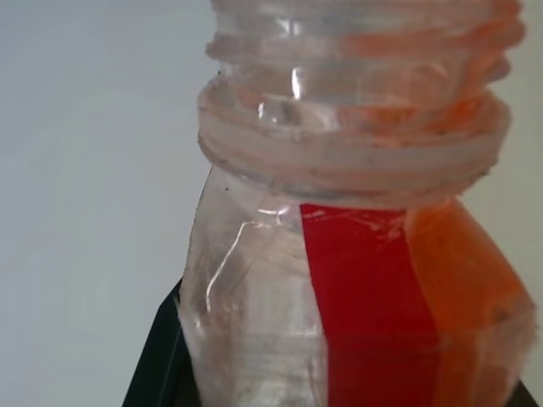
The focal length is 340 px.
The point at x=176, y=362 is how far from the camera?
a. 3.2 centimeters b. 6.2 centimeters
b.
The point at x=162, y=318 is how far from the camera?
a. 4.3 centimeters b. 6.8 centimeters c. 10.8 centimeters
b.
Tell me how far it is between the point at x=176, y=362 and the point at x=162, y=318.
1.0 centimeters.
